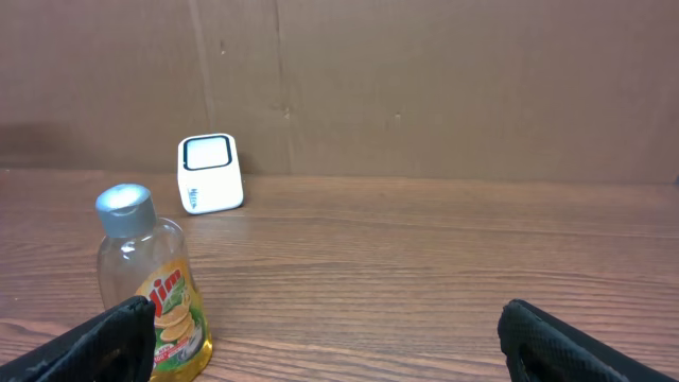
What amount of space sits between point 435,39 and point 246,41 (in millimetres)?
302

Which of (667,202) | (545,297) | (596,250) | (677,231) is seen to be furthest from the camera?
(667,202)

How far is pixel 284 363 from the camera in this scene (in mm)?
290

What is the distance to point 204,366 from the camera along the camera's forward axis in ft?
0.94

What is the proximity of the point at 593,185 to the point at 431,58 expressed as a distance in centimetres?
35.2

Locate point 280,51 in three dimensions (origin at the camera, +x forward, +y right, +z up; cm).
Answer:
(56.4, -9.2, 22.7)

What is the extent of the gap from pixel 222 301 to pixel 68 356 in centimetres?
31.5

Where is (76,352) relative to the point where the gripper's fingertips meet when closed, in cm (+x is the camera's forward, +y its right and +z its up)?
(-3.1, -4.8, 0.4)

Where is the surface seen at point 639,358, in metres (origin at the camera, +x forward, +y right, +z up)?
(0.286, 0.253, -0.141)

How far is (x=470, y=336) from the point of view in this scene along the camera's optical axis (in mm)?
309

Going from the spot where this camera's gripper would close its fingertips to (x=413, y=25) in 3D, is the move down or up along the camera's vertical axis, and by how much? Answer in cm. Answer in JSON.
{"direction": "up", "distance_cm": 28.4}

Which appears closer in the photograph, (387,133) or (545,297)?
(545,297)

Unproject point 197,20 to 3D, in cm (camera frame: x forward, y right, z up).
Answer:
(56.0, -22.7, 27.7)

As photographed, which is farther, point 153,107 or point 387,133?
point 153,107

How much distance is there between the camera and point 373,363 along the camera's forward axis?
28.8cm

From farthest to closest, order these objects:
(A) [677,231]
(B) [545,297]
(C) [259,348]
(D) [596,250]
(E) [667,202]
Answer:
(E) [667,202] → (A) [677,231] → (D) [596,250] → (B) [545,297] → (C) [259,348]

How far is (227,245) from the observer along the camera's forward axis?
0.45 metres

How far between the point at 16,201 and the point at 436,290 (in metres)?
0.69

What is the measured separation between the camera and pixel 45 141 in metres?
0.70

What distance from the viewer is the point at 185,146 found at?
1.805 feet

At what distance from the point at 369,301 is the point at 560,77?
1.498 feet

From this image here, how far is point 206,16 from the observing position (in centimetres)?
55.5

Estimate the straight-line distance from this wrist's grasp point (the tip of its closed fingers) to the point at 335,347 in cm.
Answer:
23.3

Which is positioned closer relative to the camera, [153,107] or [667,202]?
[667,202]

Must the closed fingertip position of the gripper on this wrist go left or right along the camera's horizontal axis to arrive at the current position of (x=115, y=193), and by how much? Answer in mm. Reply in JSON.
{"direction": "left", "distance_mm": 140}

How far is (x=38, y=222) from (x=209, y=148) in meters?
0.28

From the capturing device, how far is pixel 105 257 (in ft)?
0.74
